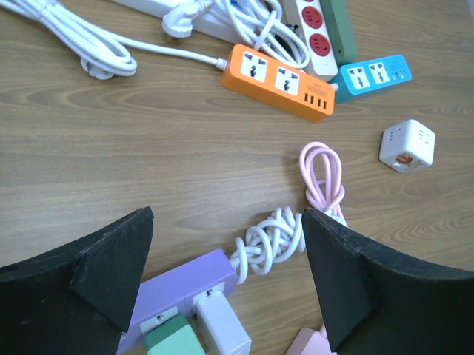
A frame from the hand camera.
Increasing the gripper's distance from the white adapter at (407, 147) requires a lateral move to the left.
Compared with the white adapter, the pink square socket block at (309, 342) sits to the left in the photo.
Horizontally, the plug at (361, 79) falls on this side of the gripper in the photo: right
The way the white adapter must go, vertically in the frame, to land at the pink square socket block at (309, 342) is down.
